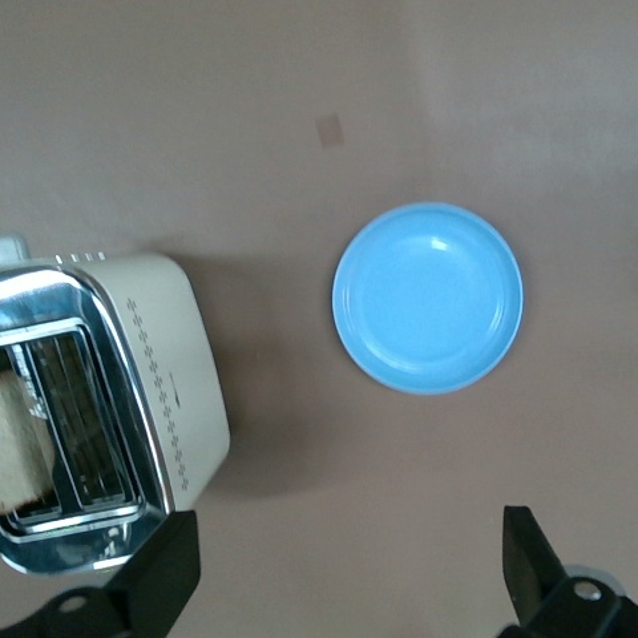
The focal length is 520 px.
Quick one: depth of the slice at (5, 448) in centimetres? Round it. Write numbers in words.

Thirty-eight centimetres.

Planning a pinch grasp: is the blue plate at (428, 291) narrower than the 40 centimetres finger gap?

Yes.

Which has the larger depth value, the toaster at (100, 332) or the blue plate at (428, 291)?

The blue plate.

